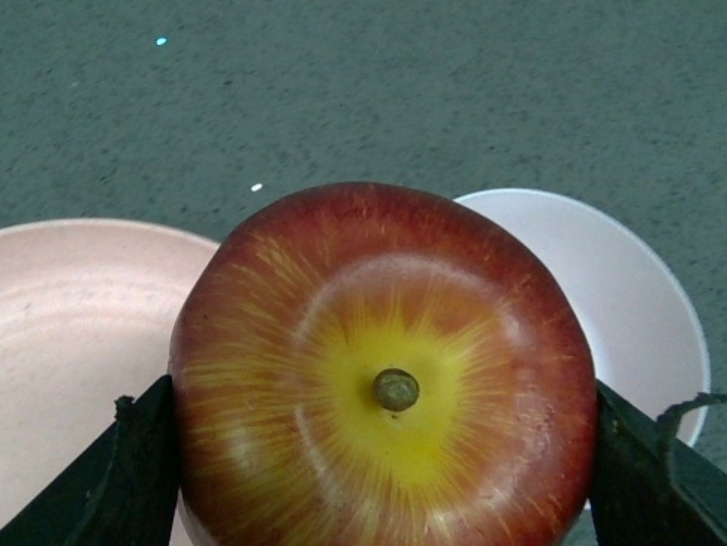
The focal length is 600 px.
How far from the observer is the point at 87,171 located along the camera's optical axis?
0.263 metres

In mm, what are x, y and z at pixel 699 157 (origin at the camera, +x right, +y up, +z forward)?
(179, 61, 332)

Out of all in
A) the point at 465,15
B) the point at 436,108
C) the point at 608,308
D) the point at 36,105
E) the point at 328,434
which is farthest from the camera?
the point at 465,15

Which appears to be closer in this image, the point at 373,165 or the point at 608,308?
the point at 608,308

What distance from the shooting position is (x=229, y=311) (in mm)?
87

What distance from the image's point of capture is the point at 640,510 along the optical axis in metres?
0.084

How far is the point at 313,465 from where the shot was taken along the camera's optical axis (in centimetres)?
8.0

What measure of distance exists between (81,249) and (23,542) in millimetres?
175

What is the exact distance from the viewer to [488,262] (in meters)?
0.093

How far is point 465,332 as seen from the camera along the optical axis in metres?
0.088

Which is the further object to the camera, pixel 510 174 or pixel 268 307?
pixel 510 174

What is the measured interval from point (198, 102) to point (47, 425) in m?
0.169

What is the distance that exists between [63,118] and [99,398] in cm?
14.4

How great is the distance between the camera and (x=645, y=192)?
31.4cm

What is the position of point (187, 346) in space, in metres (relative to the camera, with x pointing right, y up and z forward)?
(-0.027, -0.011, 0.089)

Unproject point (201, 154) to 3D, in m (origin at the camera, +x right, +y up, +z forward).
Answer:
(-0.077, 0.056, 0.278)

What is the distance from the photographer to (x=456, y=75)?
13.11 inches

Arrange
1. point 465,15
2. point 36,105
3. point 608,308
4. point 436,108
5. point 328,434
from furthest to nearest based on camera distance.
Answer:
point 465,15, point 436,108, point 36,105, point 608,308, point 328,434

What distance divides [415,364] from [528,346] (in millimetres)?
17

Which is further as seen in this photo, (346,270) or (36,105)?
(36,105)

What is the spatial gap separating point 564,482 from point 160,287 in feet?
0.573

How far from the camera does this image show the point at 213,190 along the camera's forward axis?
10.61 inches
